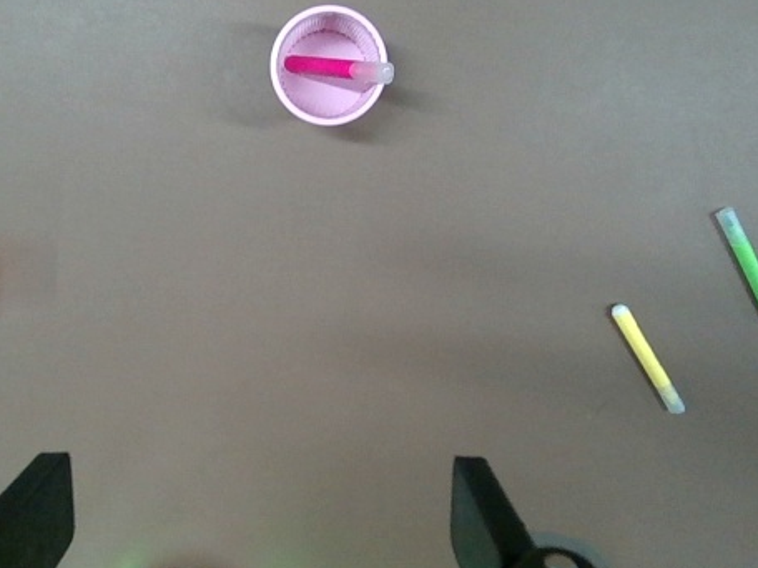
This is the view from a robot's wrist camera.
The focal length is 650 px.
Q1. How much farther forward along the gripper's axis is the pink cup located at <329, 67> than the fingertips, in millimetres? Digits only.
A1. 375

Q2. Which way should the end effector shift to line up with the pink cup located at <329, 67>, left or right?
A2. right

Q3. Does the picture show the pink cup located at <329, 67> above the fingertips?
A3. yes

